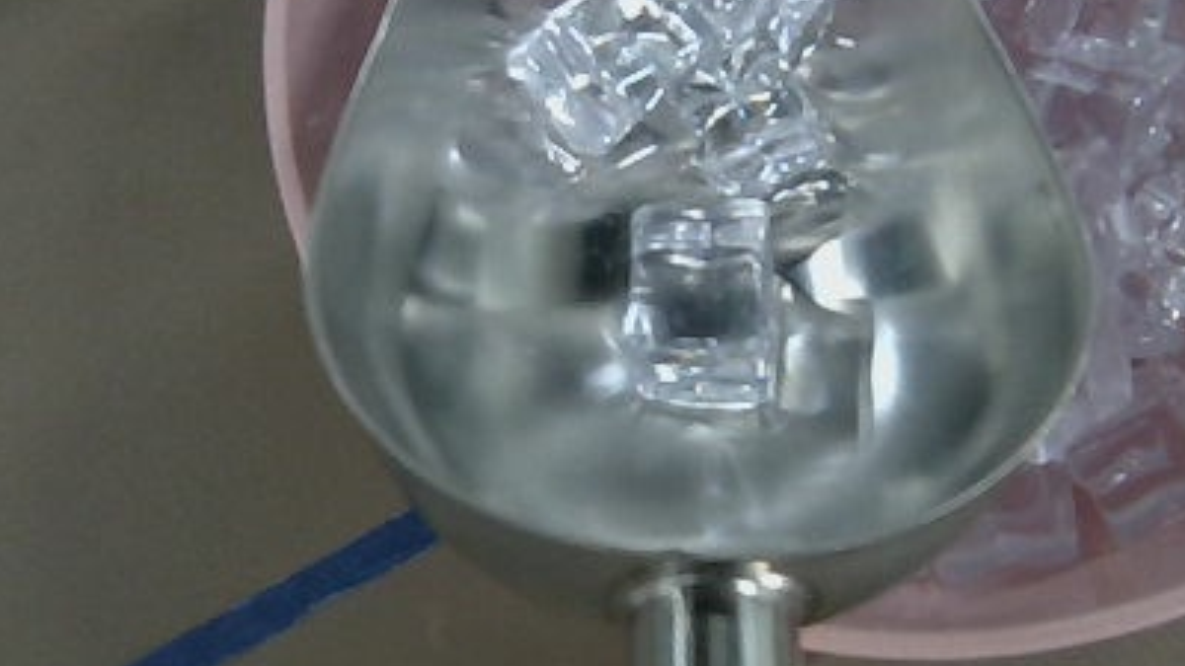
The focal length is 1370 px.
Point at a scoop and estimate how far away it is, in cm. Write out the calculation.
Location: (463, 291)
Edge pixels: (315, 333), (933, 549)
Size in the image = √((933 − 315)² + (549 − 333)²) = 655 px
Real size ≈ 7.6 cm
Distance from the camera = focal length × real size ÷ size in the image = 1370 × 7.6 ÷ 655 = 15.9 cm
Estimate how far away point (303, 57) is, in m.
0.23
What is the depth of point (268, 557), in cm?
28.6
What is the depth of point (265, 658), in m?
0.28
